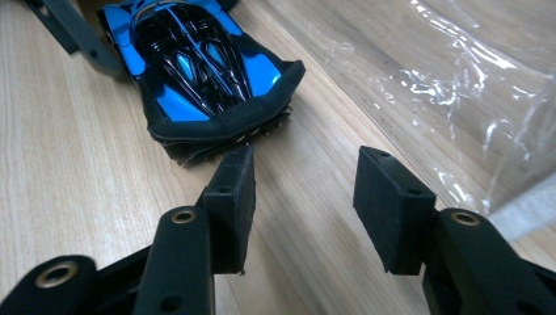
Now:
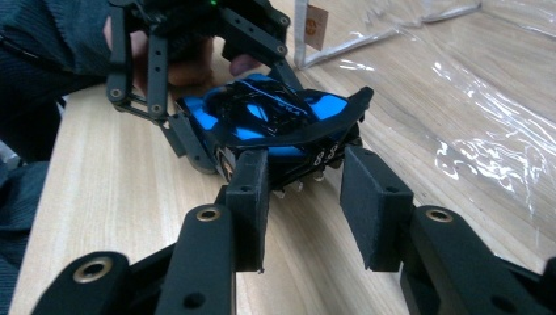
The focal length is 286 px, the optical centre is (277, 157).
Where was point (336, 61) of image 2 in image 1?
out of view
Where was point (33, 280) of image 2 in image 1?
out of view
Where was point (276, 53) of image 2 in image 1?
moved
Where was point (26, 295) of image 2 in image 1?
out of view
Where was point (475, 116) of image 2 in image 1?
[414, 29]
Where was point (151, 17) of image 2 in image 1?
moved
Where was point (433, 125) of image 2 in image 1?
[375, 37]
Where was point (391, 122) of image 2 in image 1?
[335, 34]
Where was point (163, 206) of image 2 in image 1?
[82, 126]
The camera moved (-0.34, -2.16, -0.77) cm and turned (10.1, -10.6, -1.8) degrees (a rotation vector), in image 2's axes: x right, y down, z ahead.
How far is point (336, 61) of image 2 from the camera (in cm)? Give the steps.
Match in image 1: out of view, so can't triangulate
Depth by eye ≈ 26.0 cm
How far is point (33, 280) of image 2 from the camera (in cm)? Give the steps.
Match in image 1: out of view, so can't triangulate
Depth by eye ≈ 15.2 cm
